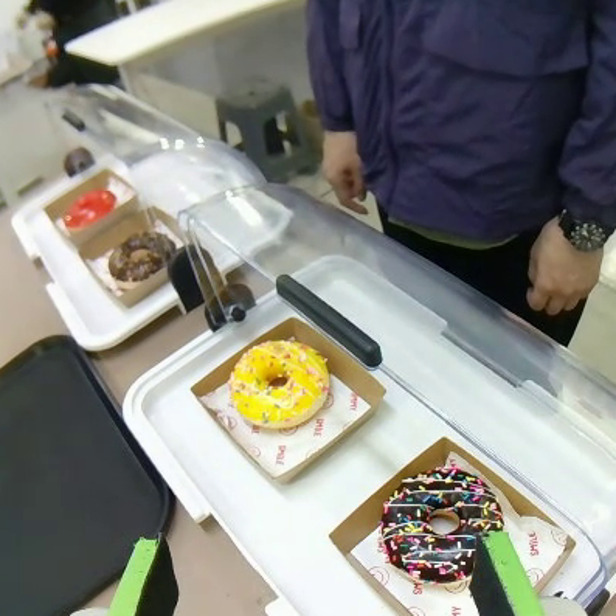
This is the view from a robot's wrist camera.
For someone standing behind the camera and looking the same way, is the sprinkled dark donut located at (143, 256) to their left or right?
left
To nest the yellow donut located at (281, 382) onto the sprinkled dark donut located at (143, 256), which horizontal direction must the yellow donut located at (281, 382) move as the camera sees it: left or right?
left
Suppose the black tray located at (42, 491) moved straight down the image without any sideways drift. Would it end up in the left half of the frame?
yes
